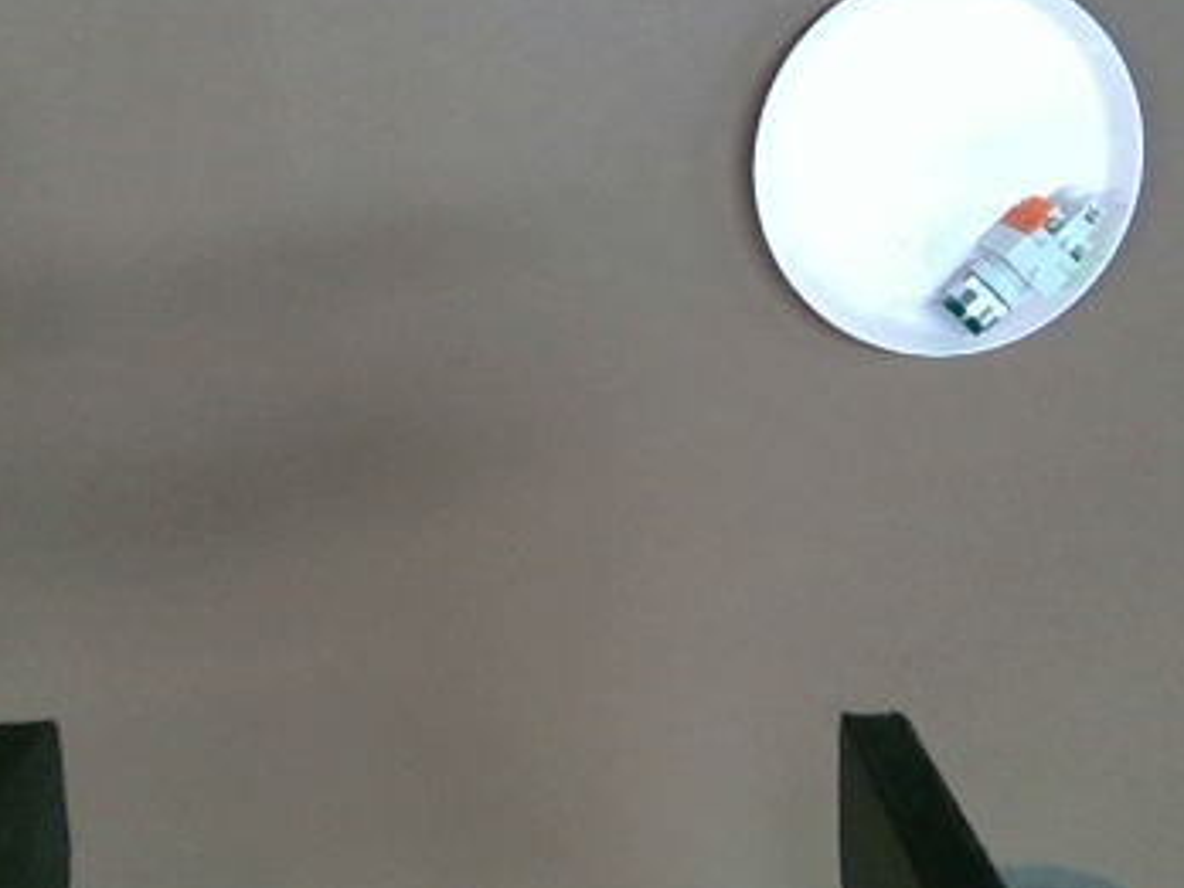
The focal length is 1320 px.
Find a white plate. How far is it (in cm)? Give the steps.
Position in the image: (886, 137)
Endpoints: (750, 161), (1144, 161)
Apparent size = 1144 - 750 = 394 px
True size ≈ 18.9 cm
Depth = focal length * true size / apparent size = 1320 * 18.9 / 394 = 63.3 cm
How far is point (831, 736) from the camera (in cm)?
68.5
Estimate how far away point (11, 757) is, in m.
0.135
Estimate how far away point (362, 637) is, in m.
0.666
